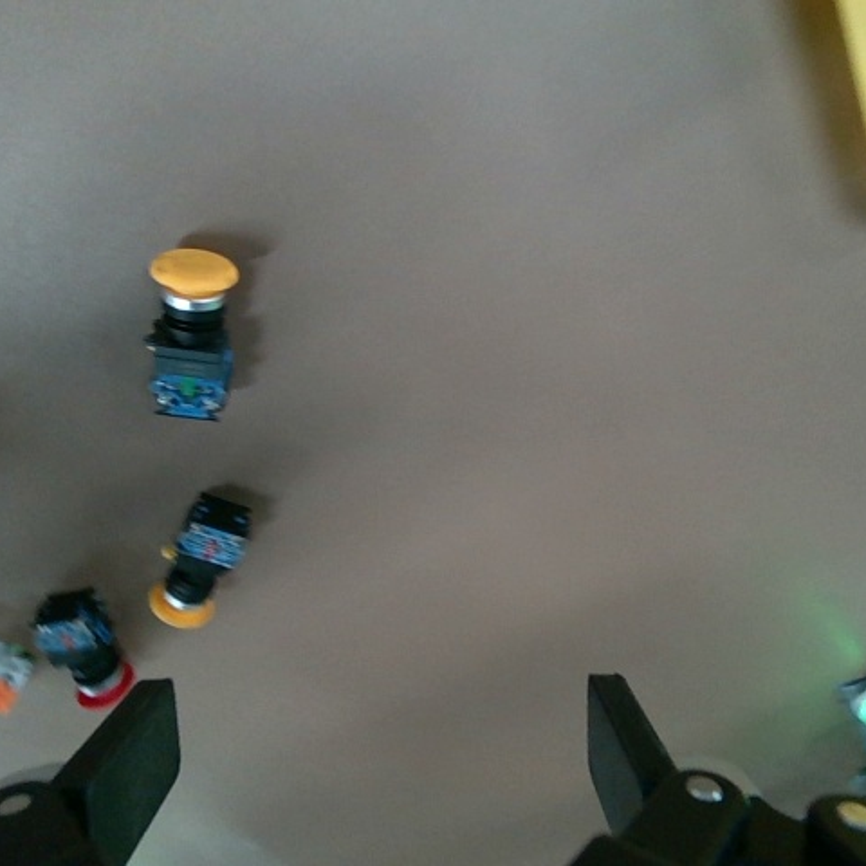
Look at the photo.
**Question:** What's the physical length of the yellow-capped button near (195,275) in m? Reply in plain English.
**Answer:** My estimate is 0.039 meters.

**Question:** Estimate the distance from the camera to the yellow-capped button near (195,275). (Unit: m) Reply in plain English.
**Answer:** Roughly 0.317 meters from the viewpoint.

